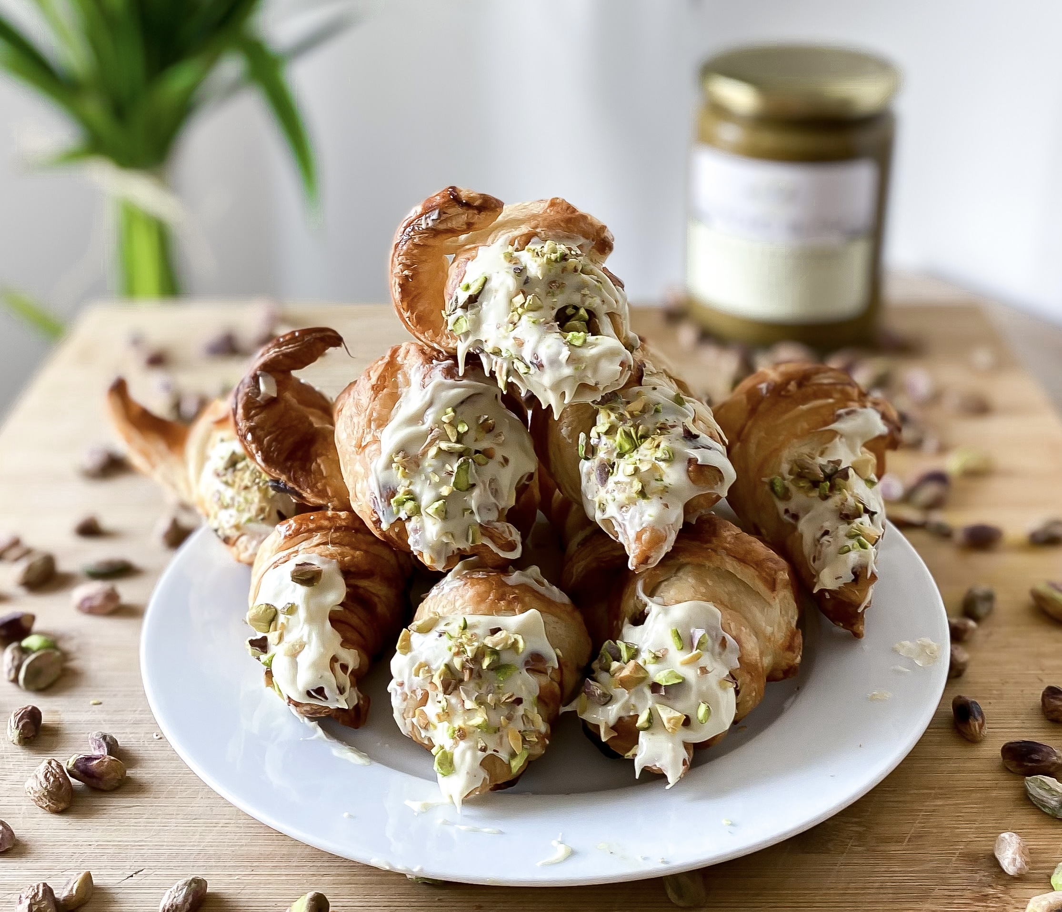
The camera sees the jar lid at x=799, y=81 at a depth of 24.7 inches.
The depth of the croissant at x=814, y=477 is 17.5 inches.
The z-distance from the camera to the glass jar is 25.0 inches.
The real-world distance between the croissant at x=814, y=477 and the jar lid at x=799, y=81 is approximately 9.0 inches.
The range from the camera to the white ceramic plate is 16.3 inches.
